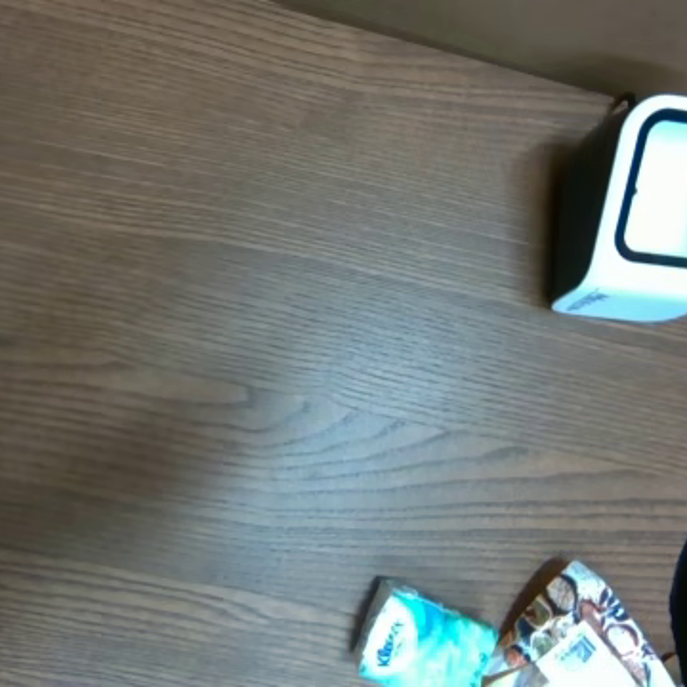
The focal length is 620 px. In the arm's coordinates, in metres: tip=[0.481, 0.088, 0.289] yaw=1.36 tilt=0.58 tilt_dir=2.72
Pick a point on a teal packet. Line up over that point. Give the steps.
Teal packet: pixel (426, 647)
Going straight down, the gripper lands at: (222, 450)
Error right in the picture ≈ 0.119 m
Error up in the picture ≈ -0.112 m
Picture right, in the arm's axes = (cos(yaw), sin(yaw)) = (cos(1.36), sin(1.36)) = (0.209, 0.978)
Picture up, in the arm's axes = (-sin(yaw), cos(yaw)) = (-0.978, 0.209)
Move = error right × picture right + error up × picture up = 0.119 × (0.209, 0.978) + (-0.112) × (-0.978, 0.209) = (0.134, 0.093) m
Target = tip + move = (0.481, 0.088) + (0.134, 0.093) = (0.615, 0.181) m
Distance to move = √(0.134² + 0.093²) = 0.163 m
Lined up before the move (within 0.02 m)? 0.163 ≥ 0.02, so no
